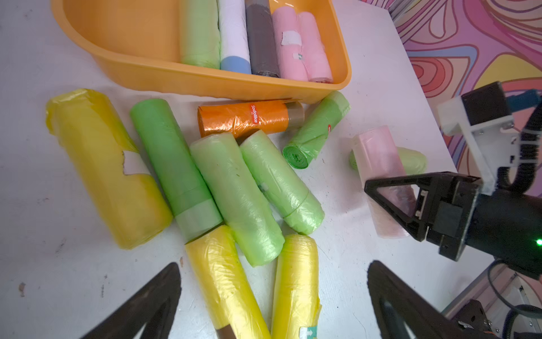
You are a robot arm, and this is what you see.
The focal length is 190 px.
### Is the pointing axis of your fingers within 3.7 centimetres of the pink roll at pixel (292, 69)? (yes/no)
No.

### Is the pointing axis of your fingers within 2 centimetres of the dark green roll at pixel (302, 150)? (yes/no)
No.

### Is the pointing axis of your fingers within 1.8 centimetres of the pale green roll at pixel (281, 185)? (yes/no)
No.

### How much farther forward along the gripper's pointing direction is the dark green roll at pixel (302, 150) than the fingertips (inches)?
7.0

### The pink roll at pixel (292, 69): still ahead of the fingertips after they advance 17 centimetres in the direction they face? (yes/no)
Yes.

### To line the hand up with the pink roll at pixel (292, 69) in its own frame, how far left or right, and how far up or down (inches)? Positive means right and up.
1.2, 3.2

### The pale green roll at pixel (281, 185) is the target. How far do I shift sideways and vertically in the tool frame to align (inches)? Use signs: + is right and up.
0.5, -1.4

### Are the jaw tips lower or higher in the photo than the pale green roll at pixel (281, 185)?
Lower.

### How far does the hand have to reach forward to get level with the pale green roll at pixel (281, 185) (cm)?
13.4

